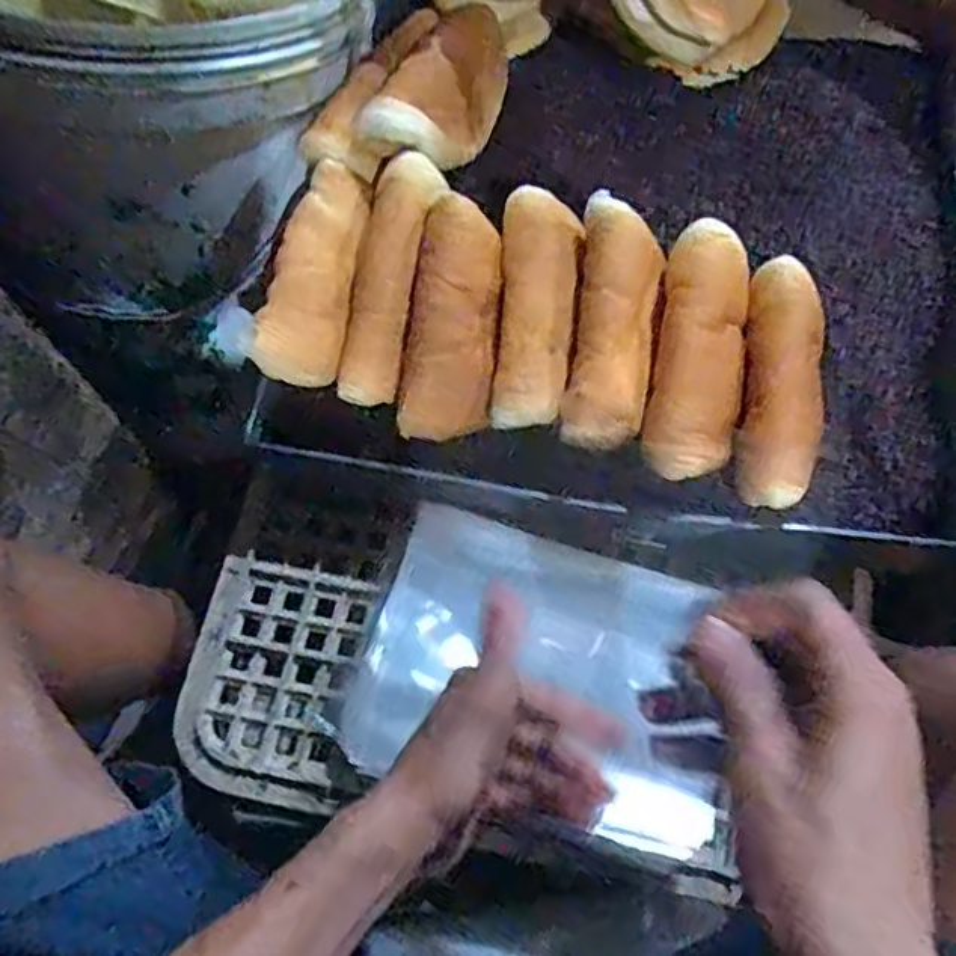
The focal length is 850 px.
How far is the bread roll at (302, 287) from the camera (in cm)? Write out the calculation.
Opposite edges: (336, 162), (287, 384)
Physical size ~ 14.5 cm
Size in pixels = sqrt((336 - 287)**2 + (384 - 162)**2) = 227 px
Depth = focal length * physical size / size in pixels = 850 * 14.5 / 227 = 54.3 cm
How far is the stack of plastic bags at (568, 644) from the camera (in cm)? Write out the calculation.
Opposite edges: (343, 699), (726, 804)
Physical size ~ 24.2 cm
Size in pixels = sqrt((726 - 343)**2 + (804 - 699)**2) = 397 px
Depth = focal length * physical size / size in pixels = 850 * 24.2 / 397 = 51.8 cm
